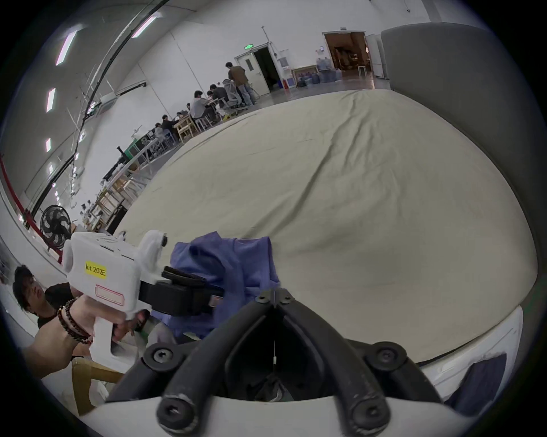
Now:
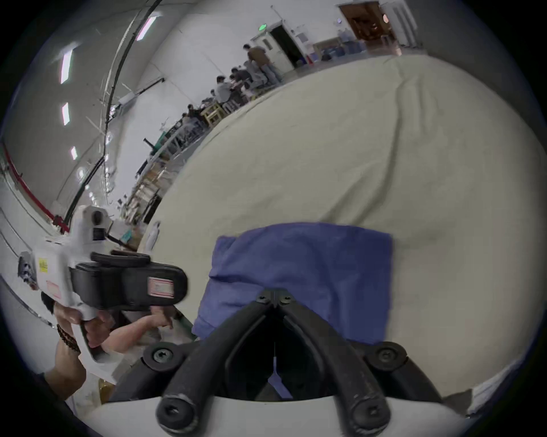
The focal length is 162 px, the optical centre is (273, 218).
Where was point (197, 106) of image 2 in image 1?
[171, 118]
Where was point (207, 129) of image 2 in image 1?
[177, 142]
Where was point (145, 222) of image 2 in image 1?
[109, 231]
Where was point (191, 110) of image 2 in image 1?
[165, 121]
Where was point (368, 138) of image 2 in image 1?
[296, 172]
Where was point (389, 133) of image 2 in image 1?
[314, 167]
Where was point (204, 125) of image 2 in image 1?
[175, 139]
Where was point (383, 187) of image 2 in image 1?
[295, 210]
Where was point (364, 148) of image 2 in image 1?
[290, 180]
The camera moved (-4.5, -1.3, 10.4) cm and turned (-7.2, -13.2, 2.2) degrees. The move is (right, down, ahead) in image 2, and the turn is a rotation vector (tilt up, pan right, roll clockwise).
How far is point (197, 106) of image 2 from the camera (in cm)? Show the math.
Same point in image 1: (171, 118)
Lens distortion: too large to triangulate
Depth ≈ 641.4 cm
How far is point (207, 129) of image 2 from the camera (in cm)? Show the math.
Same point in image 1: (177, 142)
Lens distortion: too large to triangulate
Depth ≈ 512.5 cm
